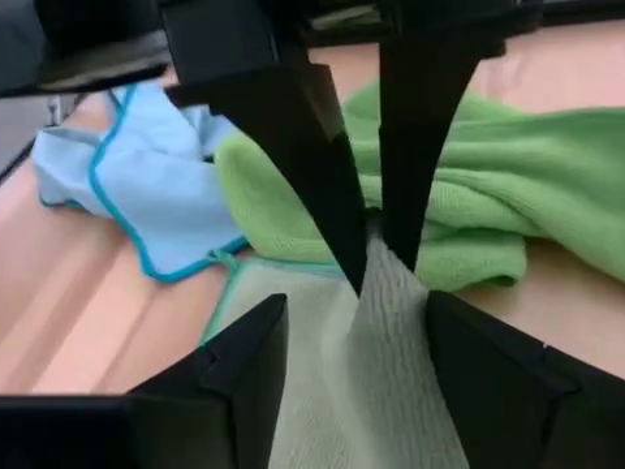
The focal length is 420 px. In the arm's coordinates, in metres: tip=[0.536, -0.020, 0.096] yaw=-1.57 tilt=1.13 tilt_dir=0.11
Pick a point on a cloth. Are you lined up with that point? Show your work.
Cloth: at (602, 180)
Going straight down, the gripper lands at: (356, 308)
Gap right in the image ≈ 0.115 m
Gap up in the image ≈ 0.094 m
Image right, in the arm's axes = (cos(yaw), sin(yaw)) = (cos(-1.57), sin(-1.57)) = (0.001, -1.000)
Image up, in the arm's axes = (-sin(yaw), cos(yaw)) = (1.000, 0.001)
Move = gap right * image right + gap up * image up = 0.115 * (0.001, -1.000) + 0.094 * (1.000, 0.001) = (0.094, -0.115) m
New position = tip + move = (0.536, -0.020) + (0.094, -0.115) = (0.630, -0.135) m
Length of the move = sqrt(0.094^2 + (-0.115)^2) = 0.149 m
Lined up (within 0.02 m)? 0.149 >= 0.02, so no
